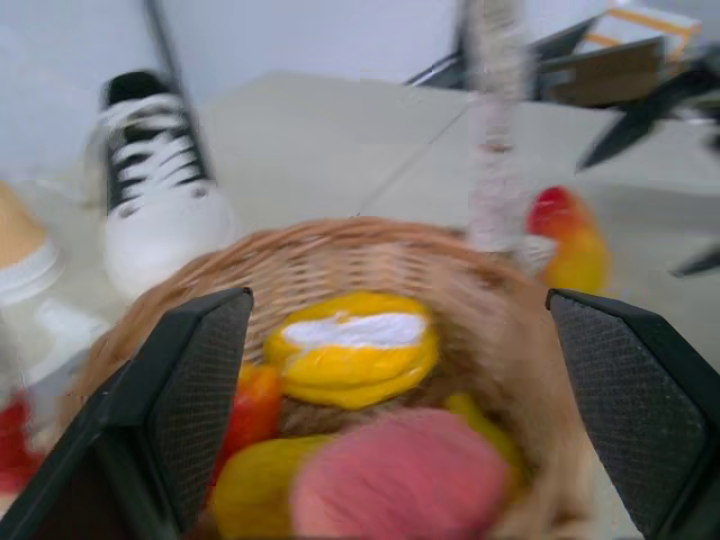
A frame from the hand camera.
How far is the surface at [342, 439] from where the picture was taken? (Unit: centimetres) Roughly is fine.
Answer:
about 16 cm
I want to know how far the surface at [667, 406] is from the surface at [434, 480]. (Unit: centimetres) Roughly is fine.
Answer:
about 9 cm
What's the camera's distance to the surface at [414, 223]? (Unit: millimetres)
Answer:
about 231 mm
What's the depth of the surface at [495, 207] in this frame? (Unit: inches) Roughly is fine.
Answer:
about 8 in
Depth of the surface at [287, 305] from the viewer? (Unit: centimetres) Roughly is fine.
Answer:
about 26 cm
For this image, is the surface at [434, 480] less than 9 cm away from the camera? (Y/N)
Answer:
N
